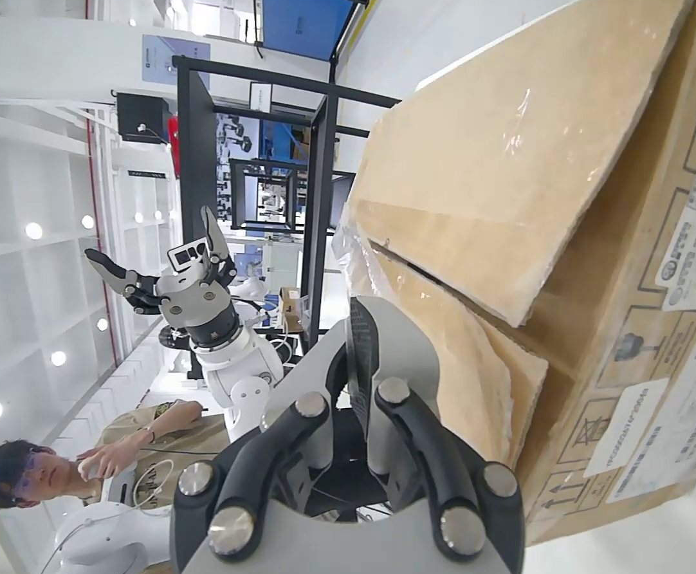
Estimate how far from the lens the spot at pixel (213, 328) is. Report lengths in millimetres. around 368 mm
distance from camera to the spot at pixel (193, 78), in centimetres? around 74.8 cm
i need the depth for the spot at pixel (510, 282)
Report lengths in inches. around 4.3 in
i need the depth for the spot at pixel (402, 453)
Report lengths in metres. around 0.078 m
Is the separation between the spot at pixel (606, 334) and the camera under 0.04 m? no
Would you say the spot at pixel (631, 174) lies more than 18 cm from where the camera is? no
